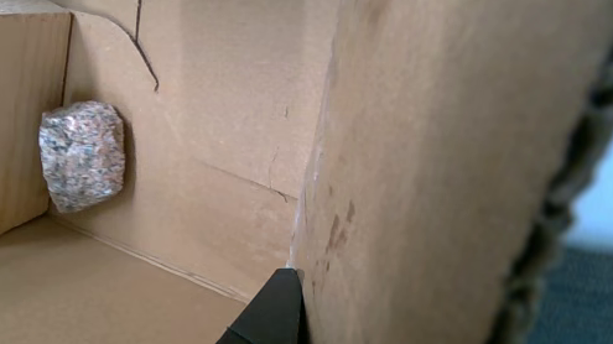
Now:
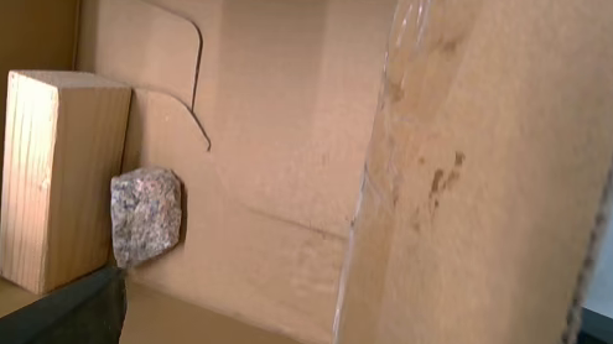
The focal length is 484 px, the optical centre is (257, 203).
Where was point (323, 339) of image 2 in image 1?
hidden
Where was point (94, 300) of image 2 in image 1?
on the gripper
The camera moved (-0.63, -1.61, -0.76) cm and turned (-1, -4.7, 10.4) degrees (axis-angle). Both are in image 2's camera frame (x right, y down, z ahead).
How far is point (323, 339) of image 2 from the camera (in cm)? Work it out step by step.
In image 1: hidden, so can't triangulate
Depth ~ 27.3 cm
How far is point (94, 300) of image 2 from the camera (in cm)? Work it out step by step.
In image 1: it moves with the camera, so can't triangulate
Depth ~ 8.8 cm
